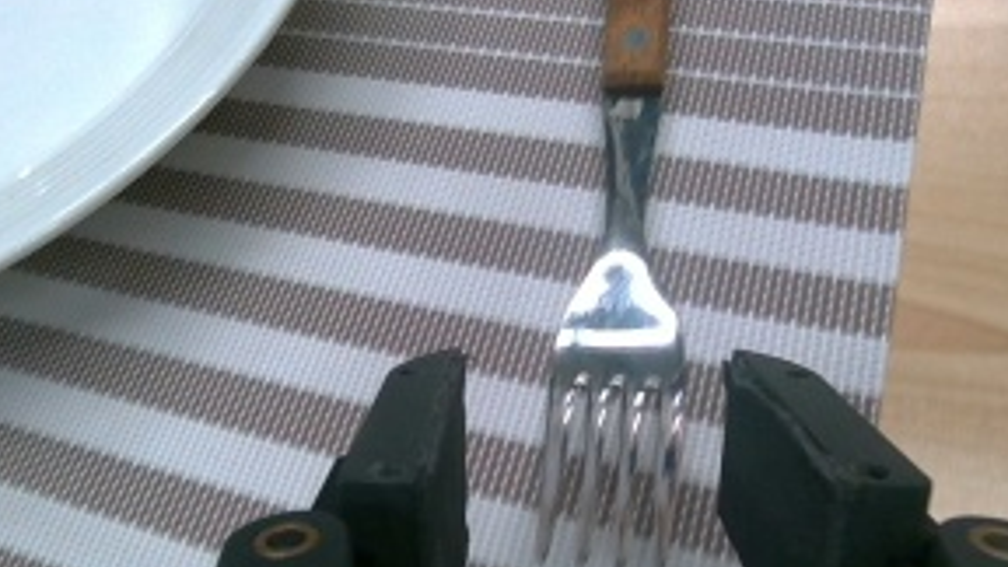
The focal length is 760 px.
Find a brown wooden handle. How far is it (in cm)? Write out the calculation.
Pixel: (638, 29)
Edge pixels: (608, 18), (668, 22)
Span in the image = √((668 − 608)² + (22 − 18)²) = 60 px
Real span ≈ 1.3 cm
Depth = focal length × real span / span in the image = 760 × 1.3 / 60 = 16.5 cm
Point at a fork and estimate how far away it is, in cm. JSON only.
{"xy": [617, 369], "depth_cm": 13.9}
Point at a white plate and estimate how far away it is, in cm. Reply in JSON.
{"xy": [5, 71], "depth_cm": 19.6}
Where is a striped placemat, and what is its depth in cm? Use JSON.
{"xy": [50, 432], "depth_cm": 15.6}
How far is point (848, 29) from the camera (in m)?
0.17
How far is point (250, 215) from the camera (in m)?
0.17
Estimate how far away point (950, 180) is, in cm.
14.9
